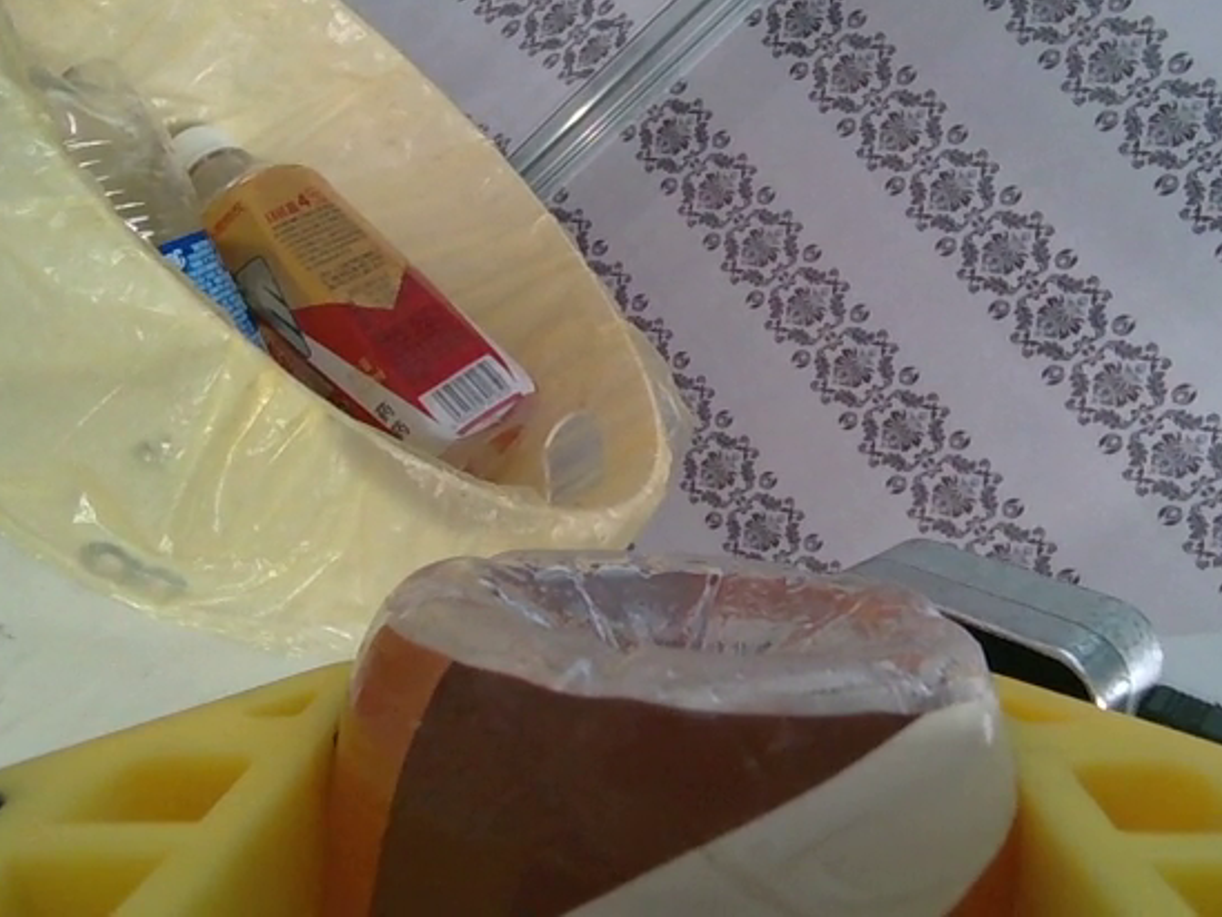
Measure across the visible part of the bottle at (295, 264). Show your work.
Physical size ≈ 18.8 cm
Opposite edges: (176, 151), (501, 461)
Size in the image = √((501 − 176)² + (461 − 151)²) = 449 px
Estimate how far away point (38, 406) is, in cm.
16.4
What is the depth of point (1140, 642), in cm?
11.9
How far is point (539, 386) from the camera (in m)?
0.376
